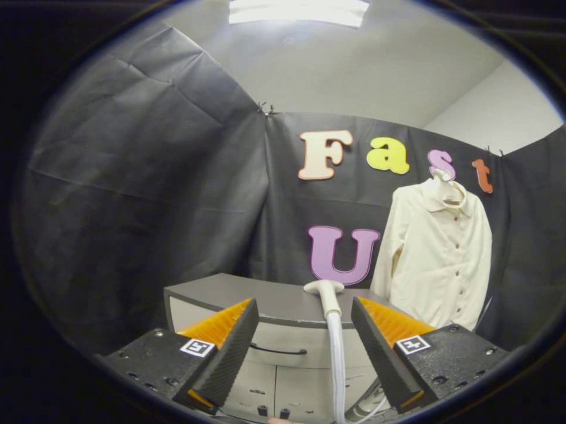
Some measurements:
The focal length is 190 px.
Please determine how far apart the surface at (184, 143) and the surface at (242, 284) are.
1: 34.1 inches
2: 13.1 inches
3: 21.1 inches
3
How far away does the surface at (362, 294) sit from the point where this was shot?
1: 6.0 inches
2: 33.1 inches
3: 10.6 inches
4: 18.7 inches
4
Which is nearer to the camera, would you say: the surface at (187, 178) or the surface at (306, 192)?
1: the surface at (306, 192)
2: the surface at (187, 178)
2
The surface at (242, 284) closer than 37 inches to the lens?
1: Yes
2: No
1
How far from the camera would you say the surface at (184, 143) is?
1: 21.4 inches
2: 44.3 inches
1
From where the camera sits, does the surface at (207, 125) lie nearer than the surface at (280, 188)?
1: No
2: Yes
2
